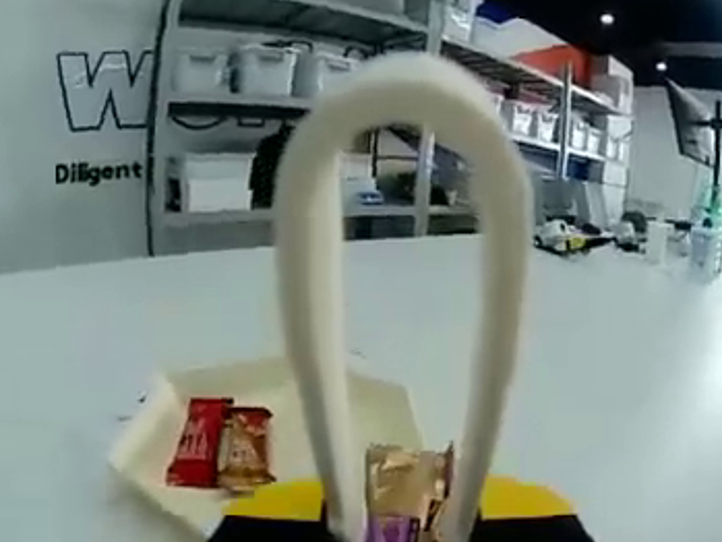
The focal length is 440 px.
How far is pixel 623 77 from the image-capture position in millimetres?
3934

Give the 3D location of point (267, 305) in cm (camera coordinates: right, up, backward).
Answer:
(-12.8, -4.6, -59.0)

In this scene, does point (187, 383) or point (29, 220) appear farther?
point (29, 220)

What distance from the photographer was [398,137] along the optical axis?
293.4 centimetres

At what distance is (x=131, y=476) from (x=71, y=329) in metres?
0.353

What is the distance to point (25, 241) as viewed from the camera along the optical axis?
6.018ft

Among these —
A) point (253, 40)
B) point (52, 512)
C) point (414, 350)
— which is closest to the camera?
point (52, 512)

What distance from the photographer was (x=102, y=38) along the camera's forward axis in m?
1.823

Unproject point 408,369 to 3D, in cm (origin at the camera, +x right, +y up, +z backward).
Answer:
(4.7, -9.8, -42.5)

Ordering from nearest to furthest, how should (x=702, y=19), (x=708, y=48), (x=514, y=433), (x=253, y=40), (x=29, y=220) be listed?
(x=514, y=433) → (x=29, y=220) → (x=253, y=40) → (x=702, y=19) → (x=708, y=48)

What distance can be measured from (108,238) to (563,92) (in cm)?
337.7

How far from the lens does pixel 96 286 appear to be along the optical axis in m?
0.638

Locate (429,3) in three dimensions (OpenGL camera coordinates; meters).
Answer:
(0.373, 1.594, -2.219)

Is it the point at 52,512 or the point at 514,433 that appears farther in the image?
the point at 514,433

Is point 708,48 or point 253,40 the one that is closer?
point 253,40

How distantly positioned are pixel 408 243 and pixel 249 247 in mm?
1614

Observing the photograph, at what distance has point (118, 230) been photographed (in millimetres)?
2167

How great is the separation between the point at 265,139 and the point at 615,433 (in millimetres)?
2383

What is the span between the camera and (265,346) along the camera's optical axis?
1.510 ft

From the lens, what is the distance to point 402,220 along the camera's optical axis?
2.892 metres

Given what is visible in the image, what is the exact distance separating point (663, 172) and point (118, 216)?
5.352m

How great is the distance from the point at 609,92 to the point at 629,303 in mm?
4312

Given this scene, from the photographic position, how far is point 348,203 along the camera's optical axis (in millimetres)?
2459
